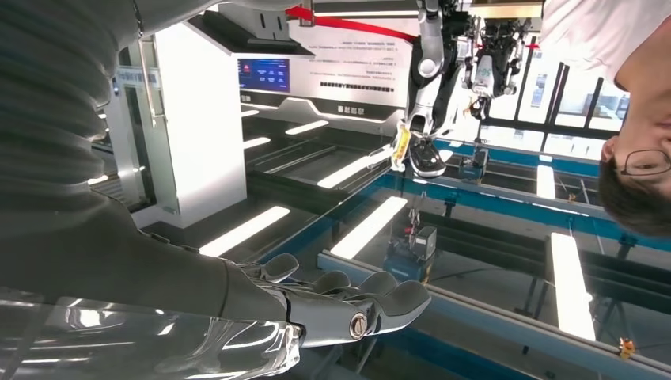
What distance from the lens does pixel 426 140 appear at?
194.5cm

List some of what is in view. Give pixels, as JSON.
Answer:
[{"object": "person", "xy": [653, 99]}, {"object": "white kiosk", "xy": [198, 104]}]
